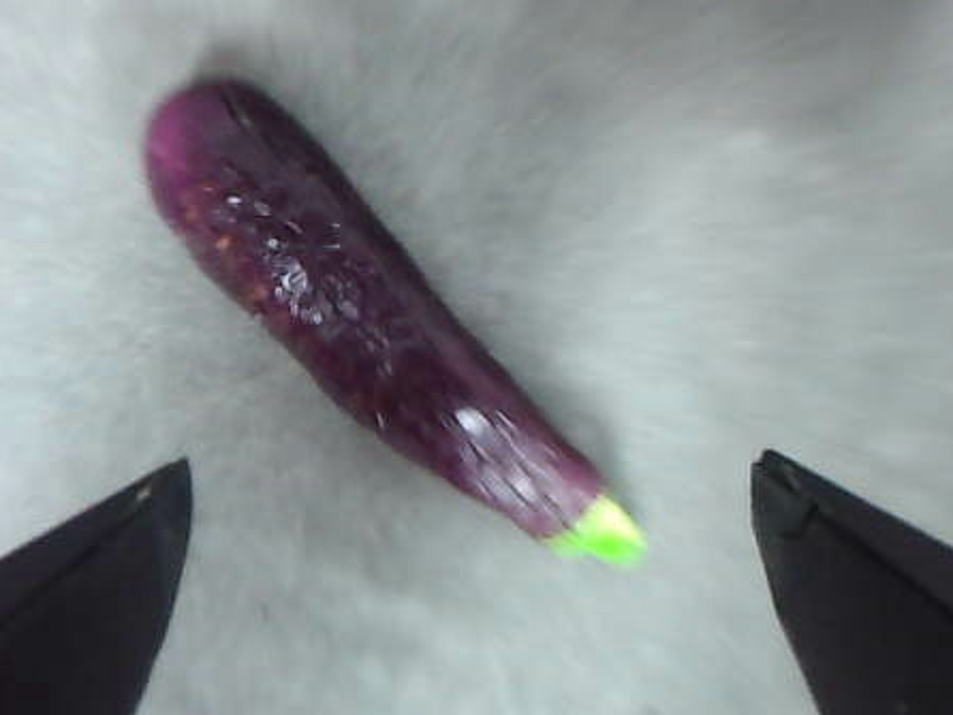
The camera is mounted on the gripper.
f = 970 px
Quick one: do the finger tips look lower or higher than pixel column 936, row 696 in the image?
Higher.

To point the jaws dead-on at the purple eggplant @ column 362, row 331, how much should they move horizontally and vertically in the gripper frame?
Left: 2.9 cm / down: 2.3 cm.

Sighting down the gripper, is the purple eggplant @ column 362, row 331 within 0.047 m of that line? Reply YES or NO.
YES.

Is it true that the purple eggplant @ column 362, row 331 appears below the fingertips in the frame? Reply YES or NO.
NO.

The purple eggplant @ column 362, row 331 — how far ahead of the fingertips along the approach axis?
11.0 cm.

